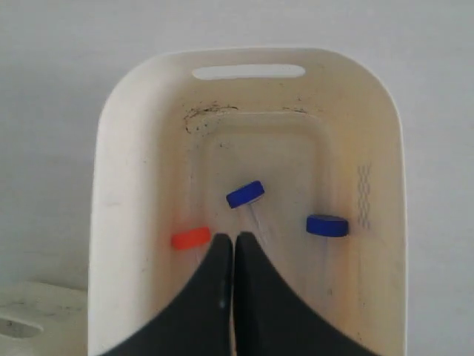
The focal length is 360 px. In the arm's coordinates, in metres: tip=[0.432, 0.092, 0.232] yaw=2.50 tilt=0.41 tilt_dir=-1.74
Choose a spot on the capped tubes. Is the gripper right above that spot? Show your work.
Capped tubes: pixel (245, 194)
Spot straight below the gripper: (277, 198)
Gap right in the picture ≈ -0.026 m
Gap up in the picture ≈ 0.005 m
Picture right, in the arm's axes = (cos(yaw), sin(yaw)) = (cos(2.50), sin(2.50)) = (-0.801, 0.598)
Picture up, in the arm's axes = (-sin(yaw), cos(yaw)) = (-0.598, -0.801)
Move = gap right × picture right + gap up × picture up = -0.026 × (-0.801, 0.598) + 0.005 × (-0.598, -0.801) = (0.018, -0.020) m
New position = tip + move = (0.432, 0.092) + (0.018, -0.020) = (0.450, 0.072) m
Length of the move = √(0.018² + (-0.020)²) = 0.027 m
Lined up (within 0.02 m)? 0.027 ≥ 0.02, so no
